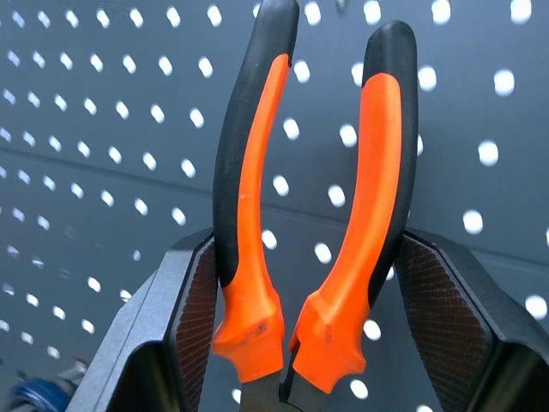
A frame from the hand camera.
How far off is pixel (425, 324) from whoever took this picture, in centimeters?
8.0
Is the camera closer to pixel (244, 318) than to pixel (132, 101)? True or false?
true
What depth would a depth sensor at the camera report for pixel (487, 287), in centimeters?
6.7
